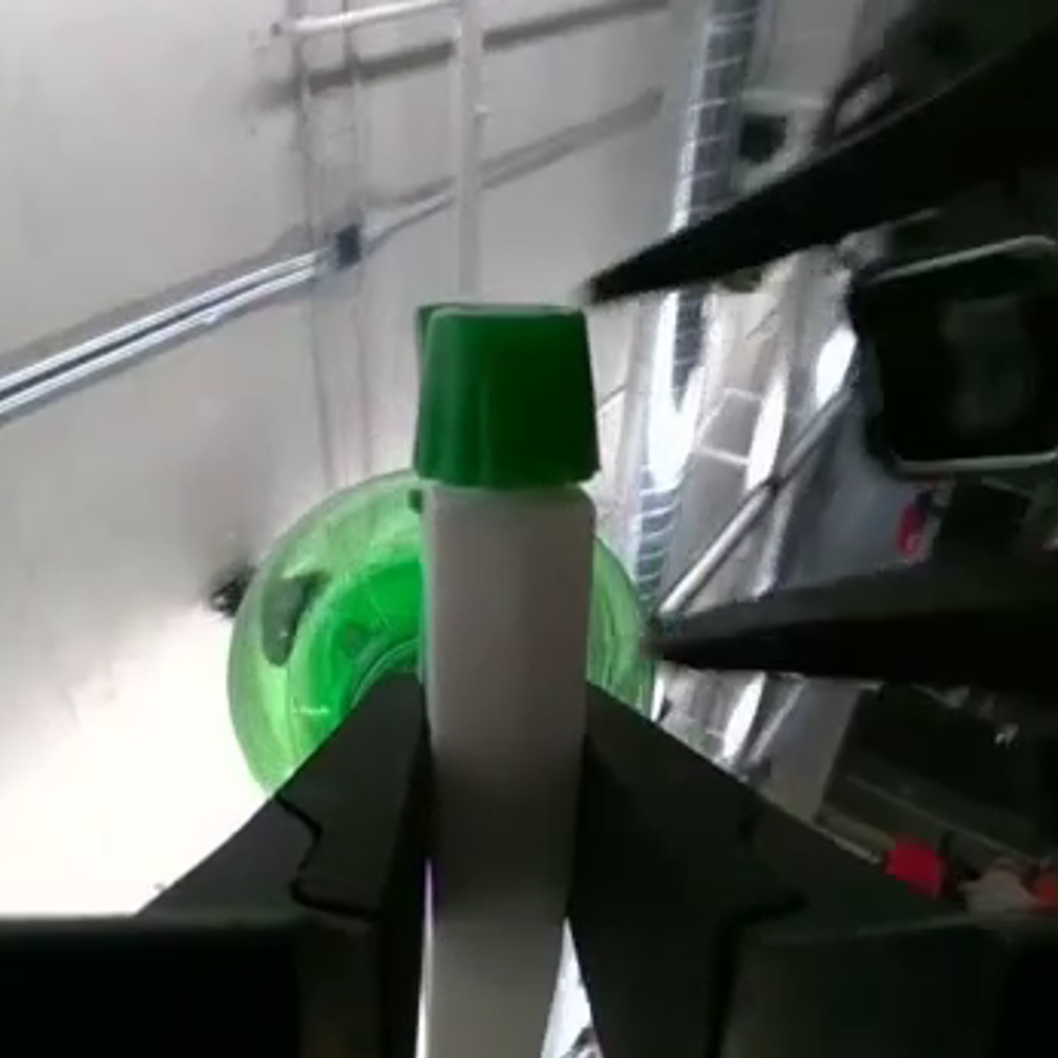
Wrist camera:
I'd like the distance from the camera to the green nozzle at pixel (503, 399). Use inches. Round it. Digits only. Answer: 3
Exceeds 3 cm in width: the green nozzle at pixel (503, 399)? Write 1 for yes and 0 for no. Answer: 0
